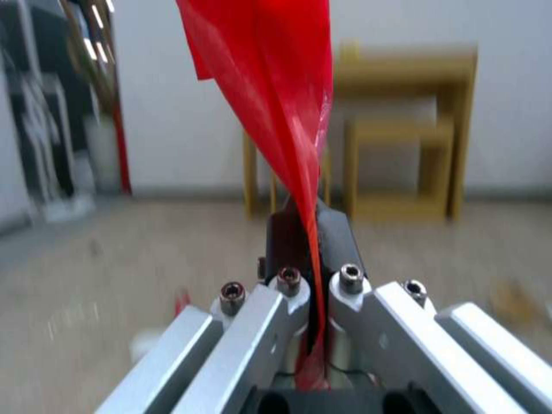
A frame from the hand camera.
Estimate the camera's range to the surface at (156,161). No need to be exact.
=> 231 centimetres
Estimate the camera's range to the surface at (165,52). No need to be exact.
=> 214 centimetres
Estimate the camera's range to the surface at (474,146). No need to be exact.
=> 203 centimetres
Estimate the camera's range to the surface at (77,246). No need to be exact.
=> 171 centimetres
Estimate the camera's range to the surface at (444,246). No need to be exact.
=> 158 centimetres
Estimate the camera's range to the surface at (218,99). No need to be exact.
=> 215 centimetres
